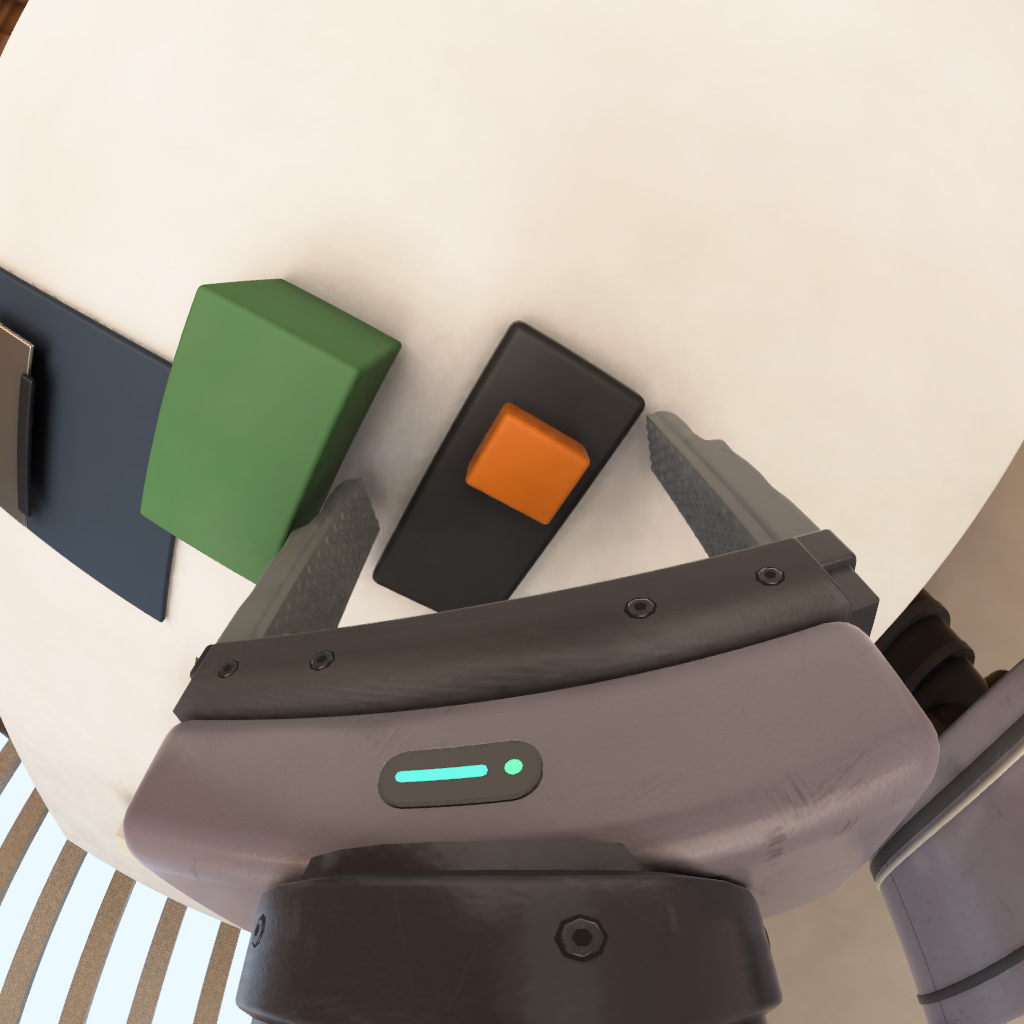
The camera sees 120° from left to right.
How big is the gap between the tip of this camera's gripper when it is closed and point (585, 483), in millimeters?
32

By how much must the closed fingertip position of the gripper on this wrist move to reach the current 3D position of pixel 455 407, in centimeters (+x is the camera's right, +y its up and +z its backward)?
(-2.1, 2.7, -0.7)

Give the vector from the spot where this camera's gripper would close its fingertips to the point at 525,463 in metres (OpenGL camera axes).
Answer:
(0.007, 0.002, 0.017)

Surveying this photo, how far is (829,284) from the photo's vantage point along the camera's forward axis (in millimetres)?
165

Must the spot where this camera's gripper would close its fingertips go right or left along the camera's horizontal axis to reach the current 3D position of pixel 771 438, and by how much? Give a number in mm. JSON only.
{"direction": "right", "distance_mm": 119}

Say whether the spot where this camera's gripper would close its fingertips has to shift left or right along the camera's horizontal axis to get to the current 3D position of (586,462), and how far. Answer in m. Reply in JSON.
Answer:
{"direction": "right", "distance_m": 0.028}

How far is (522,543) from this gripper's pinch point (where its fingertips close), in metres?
0.034

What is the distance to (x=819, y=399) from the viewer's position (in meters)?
0.189

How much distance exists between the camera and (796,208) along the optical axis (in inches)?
5.95

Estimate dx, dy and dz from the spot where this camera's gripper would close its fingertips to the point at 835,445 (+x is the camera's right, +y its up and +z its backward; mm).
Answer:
(158, 17, -13)

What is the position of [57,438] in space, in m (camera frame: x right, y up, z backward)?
(-0.250, 0.040, -0.185)

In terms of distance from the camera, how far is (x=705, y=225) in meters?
0.158

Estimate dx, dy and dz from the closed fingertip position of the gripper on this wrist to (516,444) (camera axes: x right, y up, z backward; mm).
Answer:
(4, 8, 20)

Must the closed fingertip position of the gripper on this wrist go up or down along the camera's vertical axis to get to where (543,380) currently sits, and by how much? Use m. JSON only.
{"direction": "up", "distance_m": 0.033}

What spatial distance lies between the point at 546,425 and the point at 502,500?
32mm

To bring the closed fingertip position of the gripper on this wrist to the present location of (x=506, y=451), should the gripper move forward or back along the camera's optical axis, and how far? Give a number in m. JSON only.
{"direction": "back", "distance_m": 0.019}

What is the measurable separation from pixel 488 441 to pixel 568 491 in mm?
34

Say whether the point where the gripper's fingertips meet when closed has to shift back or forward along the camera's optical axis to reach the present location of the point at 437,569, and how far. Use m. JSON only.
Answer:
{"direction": "forward", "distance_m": 0.024}

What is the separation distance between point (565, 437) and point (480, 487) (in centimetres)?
3.6

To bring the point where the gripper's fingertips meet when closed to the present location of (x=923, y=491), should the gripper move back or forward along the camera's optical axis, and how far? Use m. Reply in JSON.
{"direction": "forward", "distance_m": 0.024}
